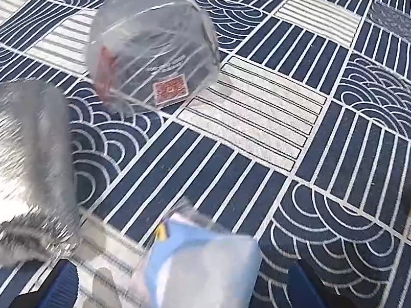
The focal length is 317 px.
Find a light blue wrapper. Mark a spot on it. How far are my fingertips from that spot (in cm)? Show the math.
Where the fingertips would meet: pixel (184, 264), depth ≈ 13.1 cm
Light blue wrapper: pixel (199, 291), depth ≈ 10.4 cm
Forward = object depth - fingertip depth = 10.4 - 13.1 = -2.7 cm
Right of the fingertips ≈ 0.5 cm
Down from the fingertips ≈ 0.3 cm
Straight-line distance = √(forward² + right² + down²) = √((-2.7)² + 0.5² + 0.3²) = 2.8 cm
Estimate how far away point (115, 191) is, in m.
0.158
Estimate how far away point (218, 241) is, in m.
0.119
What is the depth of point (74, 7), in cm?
25.4
